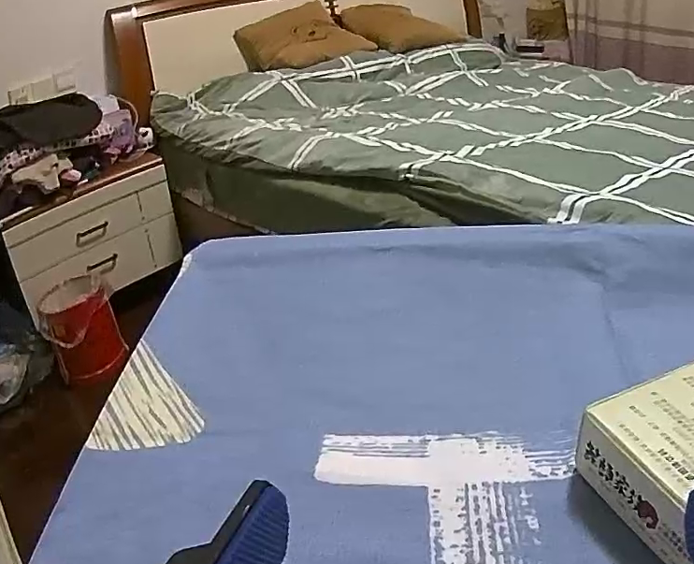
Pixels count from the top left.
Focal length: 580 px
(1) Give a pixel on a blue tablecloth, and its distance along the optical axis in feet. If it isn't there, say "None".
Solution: 392,334, 0.9 ft
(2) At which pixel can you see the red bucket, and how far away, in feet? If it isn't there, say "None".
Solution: 79,329, 5.2 ft
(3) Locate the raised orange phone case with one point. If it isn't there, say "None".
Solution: None
